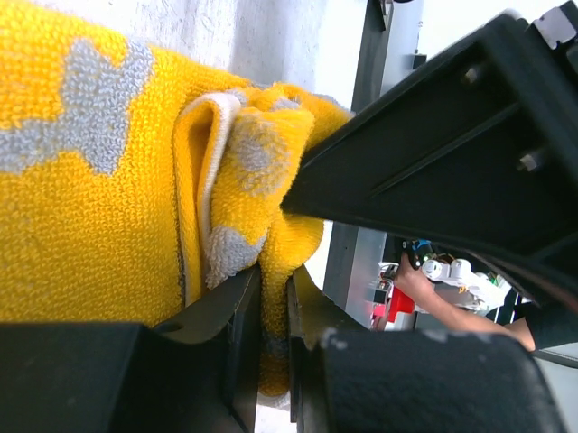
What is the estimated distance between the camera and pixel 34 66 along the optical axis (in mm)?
66

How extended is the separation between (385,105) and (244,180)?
5.0cm

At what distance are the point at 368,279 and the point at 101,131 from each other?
622 millimetres

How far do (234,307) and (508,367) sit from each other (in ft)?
0.217

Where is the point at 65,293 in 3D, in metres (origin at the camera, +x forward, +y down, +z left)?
(0.081, 0.017, 0.051)

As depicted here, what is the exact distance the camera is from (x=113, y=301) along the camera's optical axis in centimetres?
9.4

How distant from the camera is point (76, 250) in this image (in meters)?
0.081

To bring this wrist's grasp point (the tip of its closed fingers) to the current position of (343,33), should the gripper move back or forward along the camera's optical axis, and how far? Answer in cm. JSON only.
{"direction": "forward", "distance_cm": 10.8}

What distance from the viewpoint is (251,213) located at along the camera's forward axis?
0.108m

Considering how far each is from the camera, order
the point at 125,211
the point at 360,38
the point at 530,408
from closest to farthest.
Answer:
1. the point at 530,408
2. the point at 125,211
3. the point at 360,38

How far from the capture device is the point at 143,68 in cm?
8.8

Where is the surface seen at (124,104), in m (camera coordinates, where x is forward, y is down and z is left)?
(0.086, -0.028, 0.040)

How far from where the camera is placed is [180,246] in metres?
0.112

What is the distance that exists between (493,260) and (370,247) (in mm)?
504

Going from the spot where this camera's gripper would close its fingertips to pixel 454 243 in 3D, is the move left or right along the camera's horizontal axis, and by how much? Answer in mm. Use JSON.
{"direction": "right", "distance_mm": 59}

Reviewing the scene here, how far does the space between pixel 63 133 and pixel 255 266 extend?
0.069 m

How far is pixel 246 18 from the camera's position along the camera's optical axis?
0.448 ft

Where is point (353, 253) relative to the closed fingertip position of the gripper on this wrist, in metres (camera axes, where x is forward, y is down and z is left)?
(0.306, 0.026, -0.090)

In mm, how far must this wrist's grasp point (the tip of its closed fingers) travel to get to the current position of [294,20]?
122

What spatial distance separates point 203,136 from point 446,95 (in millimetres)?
75

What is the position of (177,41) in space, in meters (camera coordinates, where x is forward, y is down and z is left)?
(0.105, -0.054, 0.033)

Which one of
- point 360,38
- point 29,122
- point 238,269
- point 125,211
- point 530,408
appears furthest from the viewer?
point 360,38

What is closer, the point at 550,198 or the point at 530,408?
the point at 530,408

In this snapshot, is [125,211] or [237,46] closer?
[125,211]

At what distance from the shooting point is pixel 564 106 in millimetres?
93

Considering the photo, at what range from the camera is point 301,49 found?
0.626 feet

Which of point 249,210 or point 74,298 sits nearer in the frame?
point 74,298
